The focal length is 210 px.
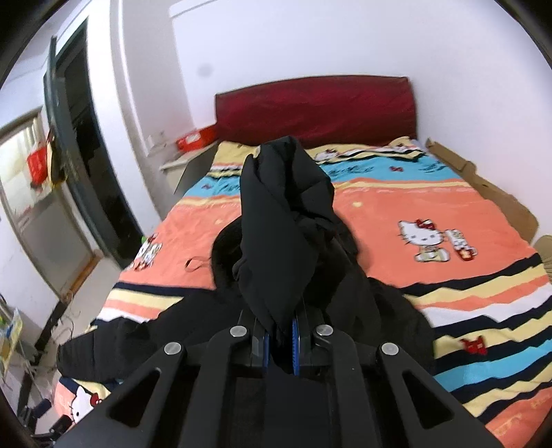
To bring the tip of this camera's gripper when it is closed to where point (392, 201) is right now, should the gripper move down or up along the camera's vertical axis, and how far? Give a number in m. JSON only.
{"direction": "up", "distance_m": 0.167}

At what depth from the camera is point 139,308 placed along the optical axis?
1.533 feet

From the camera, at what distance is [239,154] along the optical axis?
52.39 inches

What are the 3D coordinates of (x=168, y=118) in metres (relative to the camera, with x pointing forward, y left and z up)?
(1.188, 0.793, 0.825)

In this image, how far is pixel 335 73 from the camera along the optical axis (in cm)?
114.4

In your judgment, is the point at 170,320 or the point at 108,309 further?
the point at 108,309

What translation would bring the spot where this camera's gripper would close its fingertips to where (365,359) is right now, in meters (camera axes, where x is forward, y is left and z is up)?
(-0.064, -0.030, -0.010)

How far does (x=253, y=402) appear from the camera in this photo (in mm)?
255

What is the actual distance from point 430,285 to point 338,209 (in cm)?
41.4

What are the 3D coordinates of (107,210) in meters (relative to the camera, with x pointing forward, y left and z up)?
(1.847, 2.017, 0.289)

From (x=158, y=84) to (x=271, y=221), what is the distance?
1.604m

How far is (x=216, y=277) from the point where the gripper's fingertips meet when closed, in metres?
0.334

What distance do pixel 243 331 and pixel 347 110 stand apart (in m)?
1.463

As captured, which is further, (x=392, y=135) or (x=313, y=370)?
(x=392, y=135)

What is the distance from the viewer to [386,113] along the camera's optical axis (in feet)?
3.745

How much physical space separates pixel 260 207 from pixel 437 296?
46.9 cm

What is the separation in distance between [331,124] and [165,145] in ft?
3.660

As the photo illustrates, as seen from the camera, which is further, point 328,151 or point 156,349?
point 328,151

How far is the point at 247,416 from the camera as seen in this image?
23.0 cm

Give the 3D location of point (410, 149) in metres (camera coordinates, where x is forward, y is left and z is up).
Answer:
(1.041, -0.783, 0.523)

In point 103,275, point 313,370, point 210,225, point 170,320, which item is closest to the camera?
point 313,370

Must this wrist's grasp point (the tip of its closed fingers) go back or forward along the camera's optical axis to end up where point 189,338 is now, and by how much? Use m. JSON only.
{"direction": "forward", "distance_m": 0.224}

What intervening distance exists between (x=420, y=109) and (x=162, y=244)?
172.9cm

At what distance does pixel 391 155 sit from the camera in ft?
3.410

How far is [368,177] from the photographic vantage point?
89.8 cm

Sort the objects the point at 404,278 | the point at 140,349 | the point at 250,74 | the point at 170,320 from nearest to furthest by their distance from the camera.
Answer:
the point at 140,349 < the point at 170,320 < the point at 404,278 < the point at 250,74

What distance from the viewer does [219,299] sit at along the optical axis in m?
0.418
